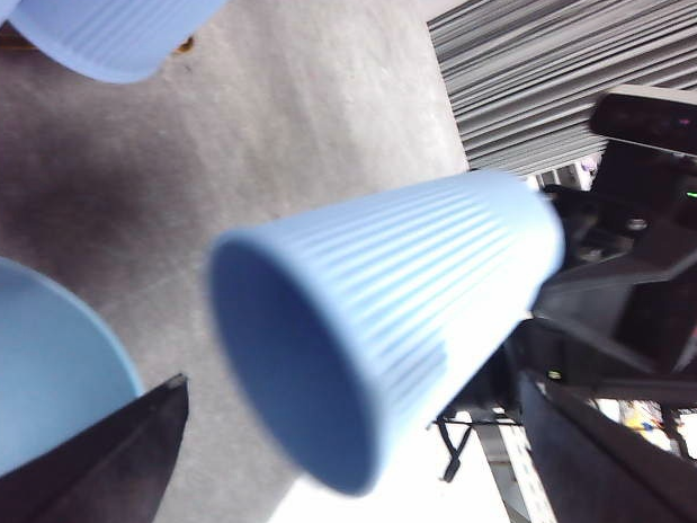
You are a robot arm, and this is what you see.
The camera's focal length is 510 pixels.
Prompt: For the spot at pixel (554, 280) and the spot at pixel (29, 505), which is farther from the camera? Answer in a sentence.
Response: Of the pair the spot at pixel (554, 280) and the spot at pixel (29, 505), the one farther out is the spot at pixel (554, 280).

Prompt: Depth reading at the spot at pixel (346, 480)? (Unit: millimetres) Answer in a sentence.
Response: In this image, the depth of the spot at pixel (346, 480) is roughly 123 millimetres.

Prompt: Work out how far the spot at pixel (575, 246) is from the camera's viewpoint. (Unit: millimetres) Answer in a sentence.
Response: The distance between the lens and the spot at pixel (575, 246) is 213 millimetres.

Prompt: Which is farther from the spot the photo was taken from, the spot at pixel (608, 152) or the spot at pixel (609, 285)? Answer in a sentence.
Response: Checking the spot at pixel (608, 152) against the spot at pixel (609, 285), the farther from the camera turns out to be the spot at pixel (608, 152).

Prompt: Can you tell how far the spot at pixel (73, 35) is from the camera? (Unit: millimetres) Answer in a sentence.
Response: Relative to the camera, the spot at pixel (73, 35) sits at a depth of 184 millimetres.

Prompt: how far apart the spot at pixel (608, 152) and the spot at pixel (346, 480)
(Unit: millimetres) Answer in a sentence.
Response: From the spot at pixel (608, 152) to the spot at pixel (346, 480) it is 208 millimetres.

